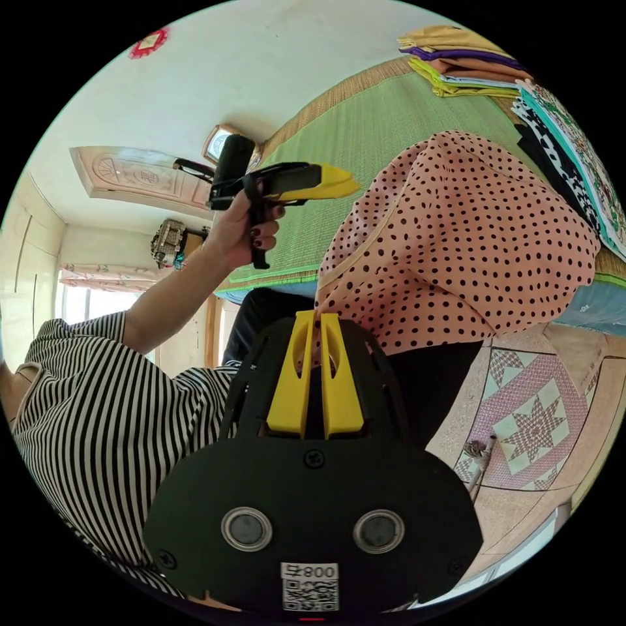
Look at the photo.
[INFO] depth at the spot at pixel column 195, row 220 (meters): 1.67
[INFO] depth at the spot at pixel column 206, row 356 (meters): 2.49
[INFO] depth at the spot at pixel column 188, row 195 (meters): 1.32
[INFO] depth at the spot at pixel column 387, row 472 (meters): 0.04
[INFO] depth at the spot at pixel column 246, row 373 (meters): 0.08
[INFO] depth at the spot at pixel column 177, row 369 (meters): 2.28
